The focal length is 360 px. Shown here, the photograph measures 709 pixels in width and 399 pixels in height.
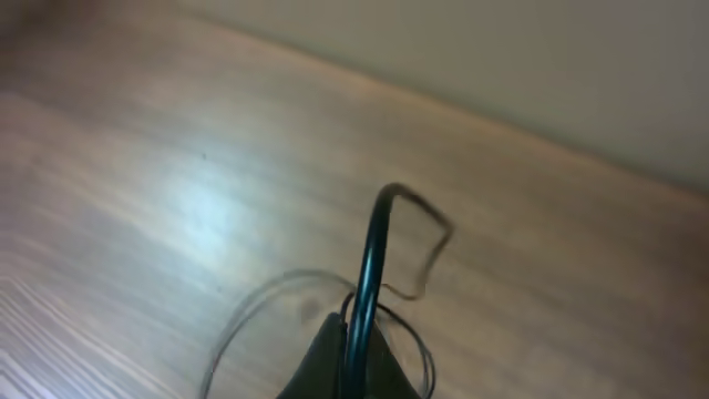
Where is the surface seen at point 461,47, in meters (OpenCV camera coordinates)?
(0.150, -0.205, 0.484)

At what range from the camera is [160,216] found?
51.0 centimetres

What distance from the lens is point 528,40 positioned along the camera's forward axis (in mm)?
433

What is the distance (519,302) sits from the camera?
44.6 centimetres

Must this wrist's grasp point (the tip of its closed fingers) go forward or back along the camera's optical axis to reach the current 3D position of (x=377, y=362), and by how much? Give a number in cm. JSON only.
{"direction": "back", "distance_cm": 2.8}

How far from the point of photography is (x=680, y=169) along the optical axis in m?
0.488

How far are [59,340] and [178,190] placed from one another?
0.774 feet

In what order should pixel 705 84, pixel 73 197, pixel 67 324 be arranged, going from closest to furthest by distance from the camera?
pixel 705 84, pixel 67 324, pixel 73 197

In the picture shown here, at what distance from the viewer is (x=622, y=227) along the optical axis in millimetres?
480

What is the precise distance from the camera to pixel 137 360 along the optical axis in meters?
0.433

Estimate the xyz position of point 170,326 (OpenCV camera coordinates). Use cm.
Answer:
(-22.7, 16.1, 44.8)

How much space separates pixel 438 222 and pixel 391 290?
114mm

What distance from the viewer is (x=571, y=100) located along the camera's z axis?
1.562 ft

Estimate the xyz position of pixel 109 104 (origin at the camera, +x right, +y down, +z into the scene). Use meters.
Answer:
(-0.404, -0.157, 0.596)

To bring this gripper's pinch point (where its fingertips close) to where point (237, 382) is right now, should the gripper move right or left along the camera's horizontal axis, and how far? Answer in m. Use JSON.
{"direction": "left", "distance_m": 0.133}

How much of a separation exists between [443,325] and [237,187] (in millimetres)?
338

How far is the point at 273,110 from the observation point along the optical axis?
578 mm

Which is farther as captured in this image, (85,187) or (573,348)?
(85,187)

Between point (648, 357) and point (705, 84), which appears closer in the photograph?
point (705, 84)

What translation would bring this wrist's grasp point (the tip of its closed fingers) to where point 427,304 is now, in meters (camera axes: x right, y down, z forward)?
(0.096, 0.097, 0.354)

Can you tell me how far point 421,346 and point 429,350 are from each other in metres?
0.010

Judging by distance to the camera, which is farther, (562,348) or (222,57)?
(222,57)

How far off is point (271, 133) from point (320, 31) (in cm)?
18.5

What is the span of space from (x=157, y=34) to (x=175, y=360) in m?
0.567

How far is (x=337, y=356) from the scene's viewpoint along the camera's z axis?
76mm

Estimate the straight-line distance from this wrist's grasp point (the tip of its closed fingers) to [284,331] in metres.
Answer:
0.379

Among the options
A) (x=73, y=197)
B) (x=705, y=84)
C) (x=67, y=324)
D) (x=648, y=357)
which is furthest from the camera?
(x=73, y=197)
